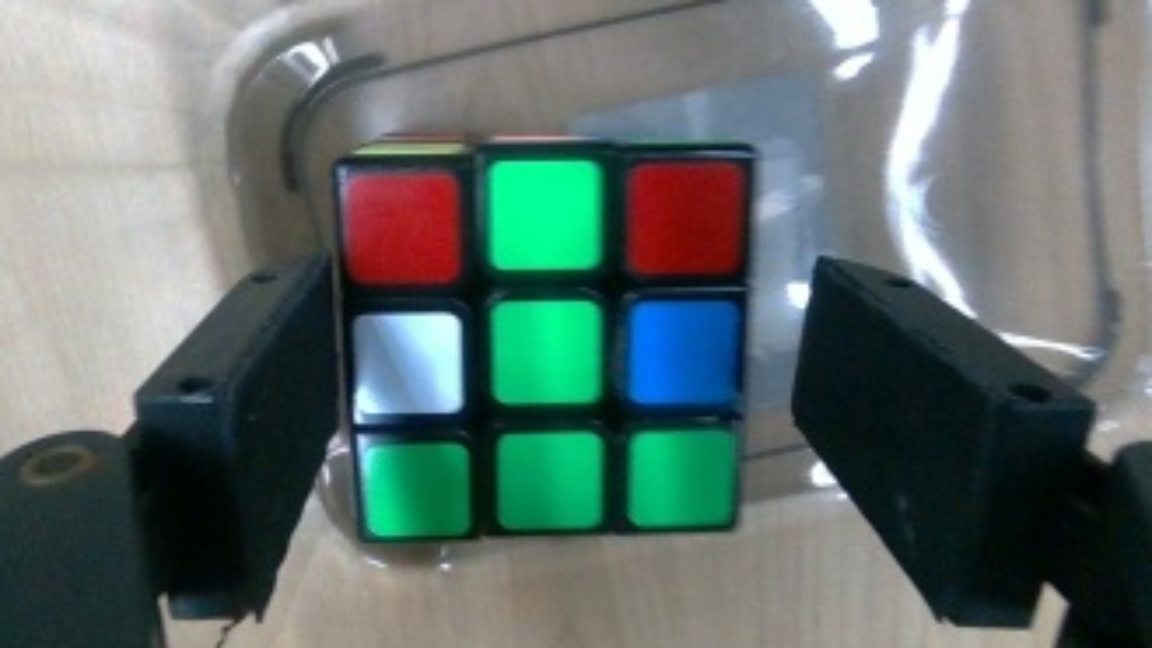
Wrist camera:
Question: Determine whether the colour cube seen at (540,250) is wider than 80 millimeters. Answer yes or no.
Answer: no

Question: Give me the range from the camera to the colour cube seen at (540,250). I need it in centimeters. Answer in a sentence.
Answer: The colour cube seen at (540,250) appears at a camera distance of 8.4 centimeters.

